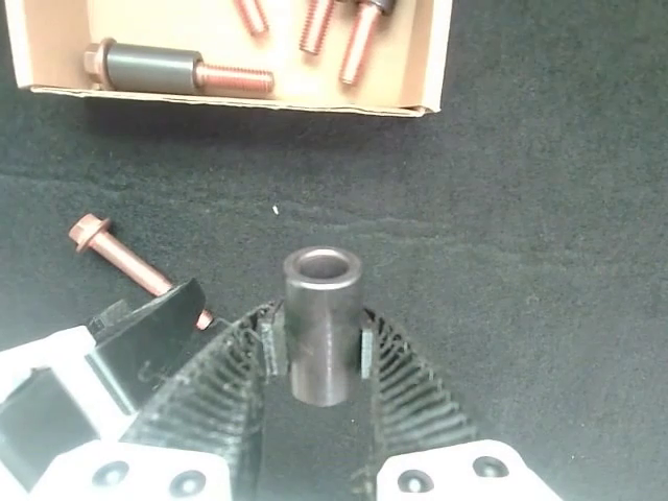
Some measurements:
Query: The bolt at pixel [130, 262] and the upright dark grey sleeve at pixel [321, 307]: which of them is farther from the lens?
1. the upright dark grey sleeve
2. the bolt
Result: 2
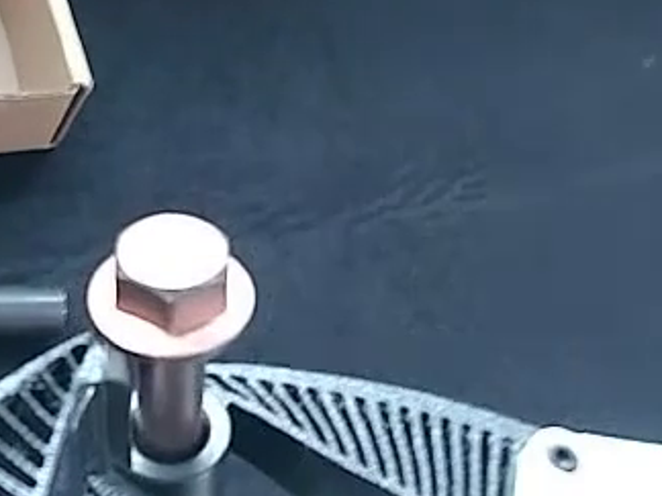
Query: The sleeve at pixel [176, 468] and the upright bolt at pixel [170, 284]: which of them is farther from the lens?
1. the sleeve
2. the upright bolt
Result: 1
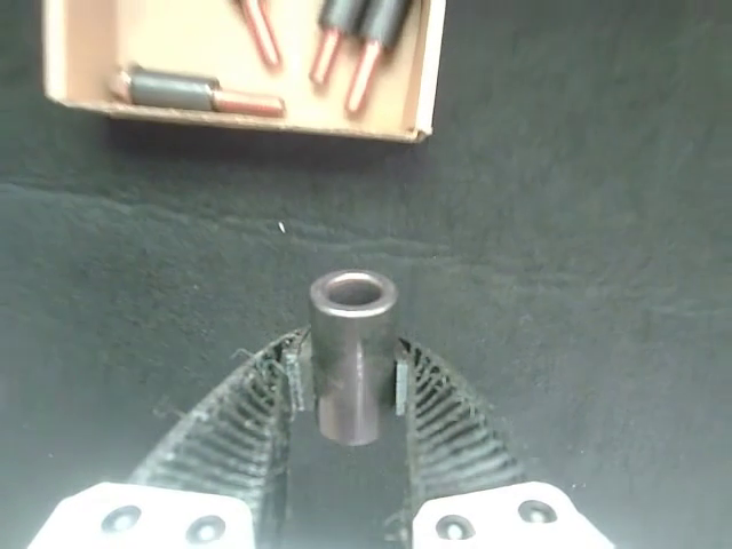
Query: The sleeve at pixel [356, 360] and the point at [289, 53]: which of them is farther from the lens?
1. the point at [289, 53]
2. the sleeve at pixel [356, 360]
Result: 1
